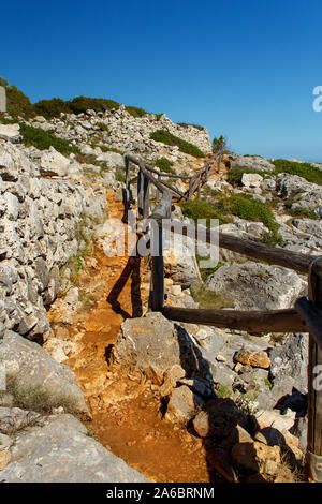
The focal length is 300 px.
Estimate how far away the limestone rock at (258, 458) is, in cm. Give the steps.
Opposite edges: (232, 448), (279, 463)
Actual size ≈ 40.8 cm
Size in the image = √((279 − 232)² + (463 − 448)²) = 49 px
Distance = focal length × actual size ÷ size in the image = 300 × 40.8 ÷ 49 = 249.8 cm
